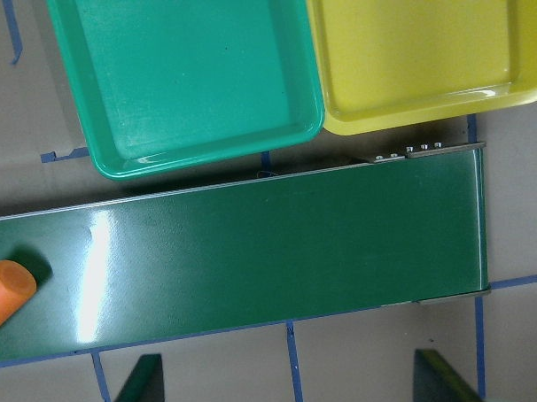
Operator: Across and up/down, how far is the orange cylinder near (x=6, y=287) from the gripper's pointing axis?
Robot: 250 mm left and 39 mm down
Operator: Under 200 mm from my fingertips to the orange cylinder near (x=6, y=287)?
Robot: no
